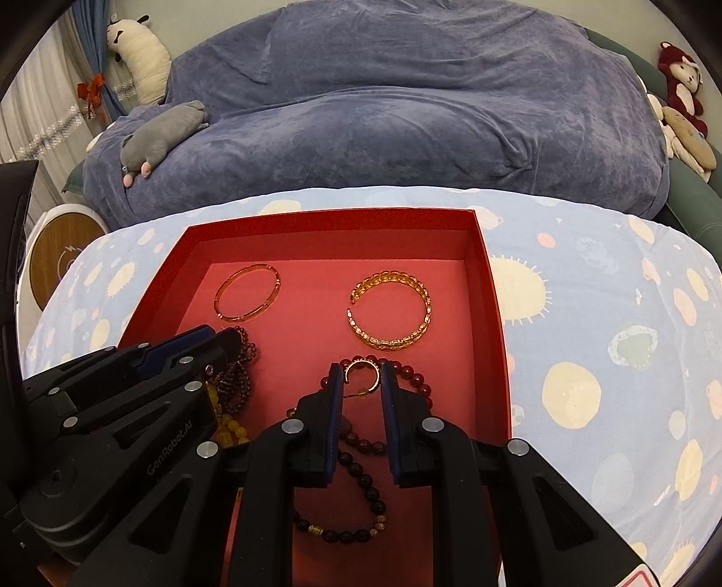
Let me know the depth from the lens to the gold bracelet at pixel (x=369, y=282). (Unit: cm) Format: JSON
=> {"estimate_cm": 20.2}
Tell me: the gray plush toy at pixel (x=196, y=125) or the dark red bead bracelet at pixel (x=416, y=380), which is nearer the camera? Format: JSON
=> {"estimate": "dark red bead bracelet"}
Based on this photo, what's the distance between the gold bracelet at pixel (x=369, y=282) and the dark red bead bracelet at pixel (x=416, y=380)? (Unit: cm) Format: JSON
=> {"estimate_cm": 8.1}
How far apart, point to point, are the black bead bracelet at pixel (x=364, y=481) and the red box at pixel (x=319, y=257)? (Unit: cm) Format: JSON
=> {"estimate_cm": 17.0}
